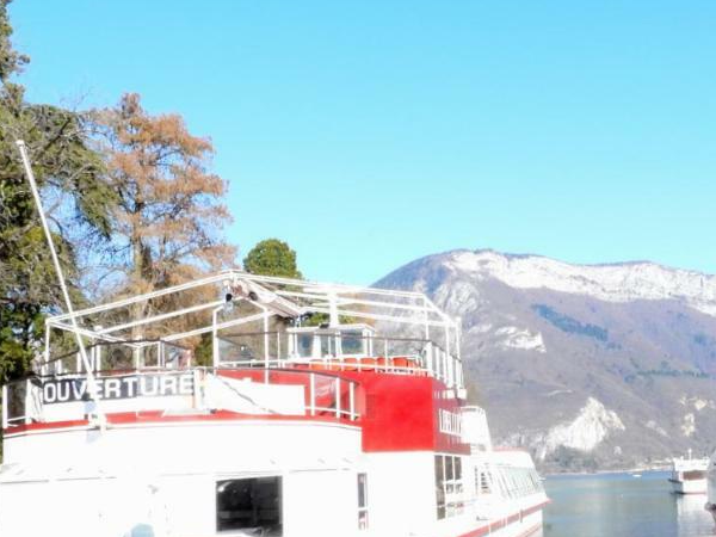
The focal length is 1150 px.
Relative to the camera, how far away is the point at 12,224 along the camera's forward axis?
1524 inches

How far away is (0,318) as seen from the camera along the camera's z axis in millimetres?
41619

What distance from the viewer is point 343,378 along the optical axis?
25.6 metres

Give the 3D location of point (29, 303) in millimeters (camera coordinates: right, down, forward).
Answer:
(-10700, 1224, 39581)

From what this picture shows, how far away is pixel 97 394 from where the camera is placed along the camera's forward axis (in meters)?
22.3

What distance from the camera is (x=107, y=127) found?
173 ft

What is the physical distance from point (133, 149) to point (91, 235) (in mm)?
11214

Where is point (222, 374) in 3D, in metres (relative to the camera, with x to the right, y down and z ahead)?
(-2.78, 2.21, 24.39)

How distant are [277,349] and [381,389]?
25.2 ft

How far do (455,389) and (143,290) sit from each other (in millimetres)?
14829

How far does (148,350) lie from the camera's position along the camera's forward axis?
38.2 m

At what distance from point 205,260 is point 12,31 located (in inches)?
547

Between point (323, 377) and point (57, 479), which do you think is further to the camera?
point (323, 377)

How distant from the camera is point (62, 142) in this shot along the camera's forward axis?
38.9 metres

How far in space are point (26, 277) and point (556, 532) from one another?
1396 inches

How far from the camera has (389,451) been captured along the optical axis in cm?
2858

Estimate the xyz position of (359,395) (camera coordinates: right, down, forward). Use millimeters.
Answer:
(54, 3063, 27816)

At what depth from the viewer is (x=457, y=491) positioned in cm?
3692

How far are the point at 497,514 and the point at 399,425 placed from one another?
61.3 ft
